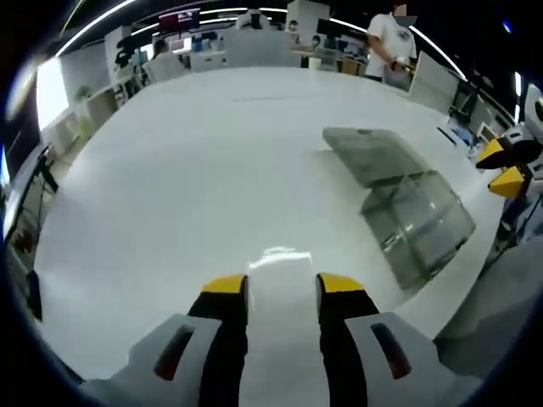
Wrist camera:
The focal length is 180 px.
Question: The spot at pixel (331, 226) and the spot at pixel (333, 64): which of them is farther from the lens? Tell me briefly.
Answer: It's the spot at pixel (333, 64).

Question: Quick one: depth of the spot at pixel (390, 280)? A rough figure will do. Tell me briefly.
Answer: It's 151 mm away.

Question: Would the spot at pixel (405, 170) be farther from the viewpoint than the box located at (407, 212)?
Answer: Yes.

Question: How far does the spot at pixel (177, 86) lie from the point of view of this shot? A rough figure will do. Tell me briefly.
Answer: Estimated at 566 mm.

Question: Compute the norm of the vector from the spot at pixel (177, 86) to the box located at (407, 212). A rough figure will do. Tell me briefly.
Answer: They're about 851 mm apart.

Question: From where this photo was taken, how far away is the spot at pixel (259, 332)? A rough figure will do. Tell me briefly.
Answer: I'd estimate 120 mm.

